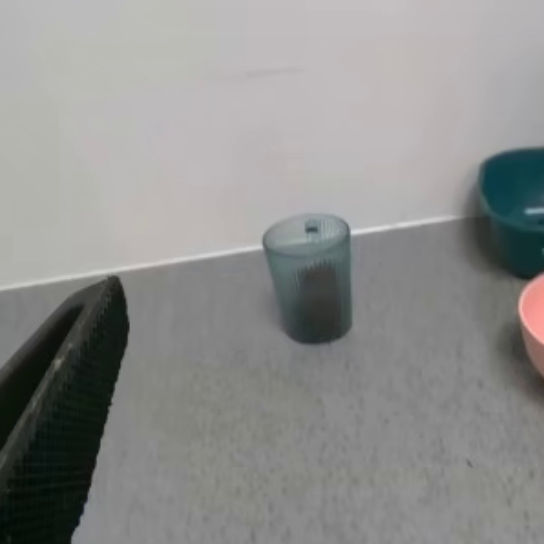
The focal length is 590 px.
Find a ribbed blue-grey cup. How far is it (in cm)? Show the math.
Position in the image: (307, 280)
Endpoints: (306, 216), (309, 342)
Apparent size = √((309 − 306)² + (342 − 216)²) = 126 px
Physical size ≈ 12.8 cm
Depth = focal length × physical size ÷ apparent size = 590 × 12.8 ÷ 126 = 59.9 cm
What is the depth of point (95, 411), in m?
0.10
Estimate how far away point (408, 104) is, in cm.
69.1
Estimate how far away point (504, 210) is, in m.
0.71
